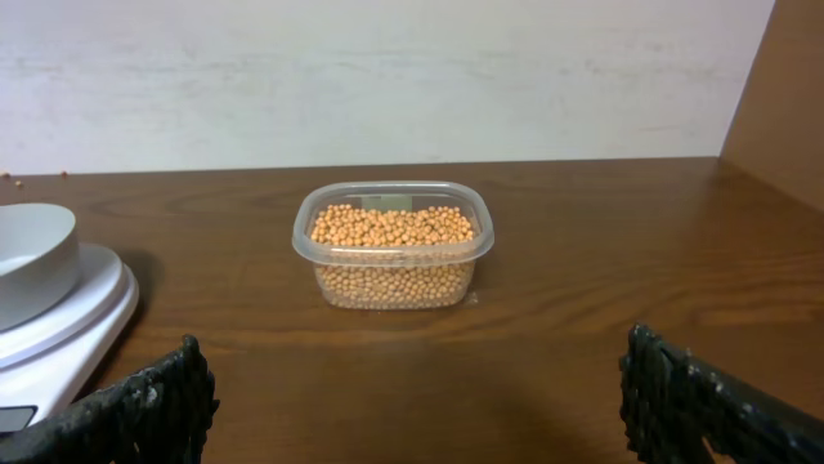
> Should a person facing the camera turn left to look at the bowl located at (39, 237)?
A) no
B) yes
A
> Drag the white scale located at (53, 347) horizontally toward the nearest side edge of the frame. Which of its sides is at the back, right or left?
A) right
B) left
A
